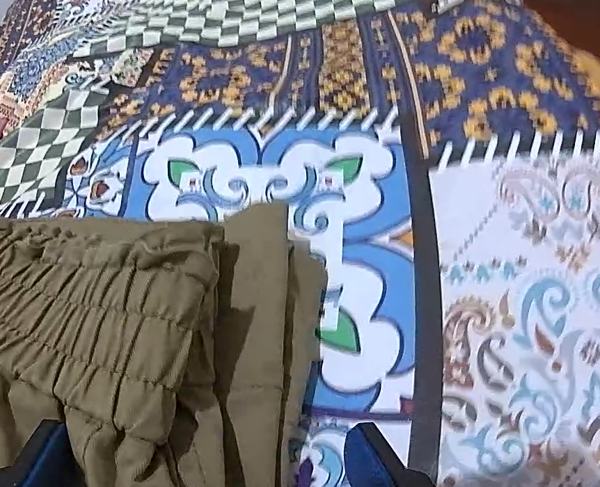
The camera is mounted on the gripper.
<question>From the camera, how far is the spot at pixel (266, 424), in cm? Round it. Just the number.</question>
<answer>11</answer>
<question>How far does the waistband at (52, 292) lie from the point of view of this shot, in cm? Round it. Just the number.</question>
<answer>12</answer>
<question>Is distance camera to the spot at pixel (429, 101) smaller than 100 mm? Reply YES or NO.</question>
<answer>NO</answer>
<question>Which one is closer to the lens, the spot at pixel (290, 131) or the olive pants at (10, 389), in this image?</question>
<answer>olive pants at (10, 389)</answer>
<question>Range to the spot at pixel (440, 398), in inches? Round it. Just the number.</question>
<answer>5</answer>
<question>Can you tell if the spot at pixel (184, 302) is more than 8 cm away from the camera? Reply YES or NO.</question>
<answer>YES</answer>
